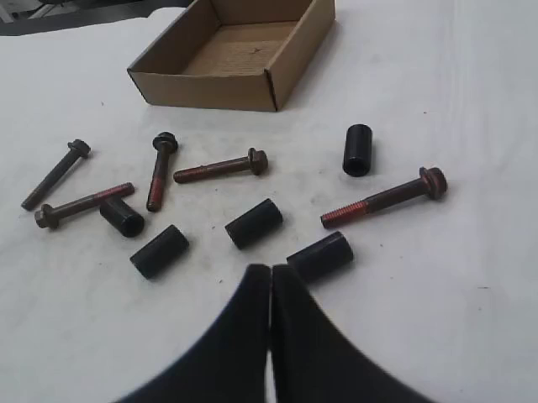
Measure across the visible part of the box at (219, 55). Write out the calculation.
True size: about 16.4 cm
Edge pixels: (140, 55), (313, 55)
Size in pixels = 313 - 140 = 173 px
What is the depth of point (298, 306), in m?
0.092
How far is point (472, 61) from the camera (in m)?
0.323
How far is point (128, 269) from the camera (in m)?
0.273
